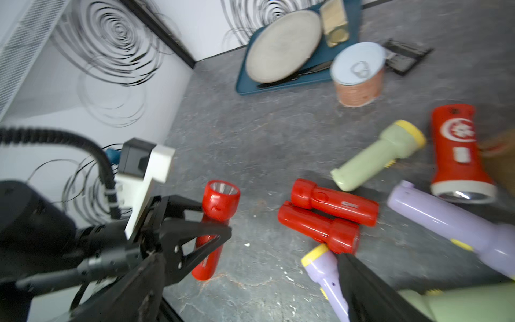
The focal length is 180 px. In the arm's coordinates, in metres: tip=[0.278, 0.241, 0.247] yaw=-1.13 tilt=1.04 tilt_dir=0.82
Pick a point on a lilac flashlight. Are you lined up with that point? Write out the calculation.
Lilac flashlight: pixel (319, 260)
Going straight down, the gripper lands at: (330, 260)
Error right in the image ≈ -0.014 m
Error up in the image ≈ -0.001 m
Image right, in the arm's axes = (cos(yaw), sin(yaw)) = (cos(-1.13), sin(-1.13)) = (0.427, -0.904)
Image up, in the arm's axes = (-sin(yaw), cos(yaw)) = (0.904, 0.427)
Move = error right * image right + error up * image up = -0.014 * (0.427, -0.904) + (-0.001) * (0.904, 0.427) = (-0.007, 0.012) m
New position = tip + move = (0.278, 0.241) + (-0.007, 0.012) = (0.271, 0.253) m
Length of the move = sqrt((-0.007)^2 + 0.012^2) = 0.014 m
Lined up (within 0.02 m)? 0.014 < 0.02, so yes
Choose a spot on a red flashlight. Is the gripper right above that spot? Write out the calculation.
Red flashlight: pixel (340, 204)
Going straight down, the gripper lands at: (330, 260)
Error right in the image ≈ 0.028 m
Error up in the image ≈ 0.068 m
Image right, in the arm's axes = (cos(yaw), sin(yaw)) = (cos(-1.13), sin(-1.13)) = (0.427, -0.904)
Image up, in the arm's axes = (-sin(yaw), cos(yaw)) = (0.904, 0.427)
Move = error right * image right + error up * image up = 0.028 * (0.427, -0.904) + 0.068 * (0.904, 0.427) = (0.073, 0.004) m
New position = tip + move = (0.278, 0.241) + (0.073, 0.004) = (0.351, 0.245) m
Length of the move = sqrt(0.073^2 + 0.004^2) = 0.073 m
Lined up (within 0.02 m)? 0.073 >= 0.02, so no
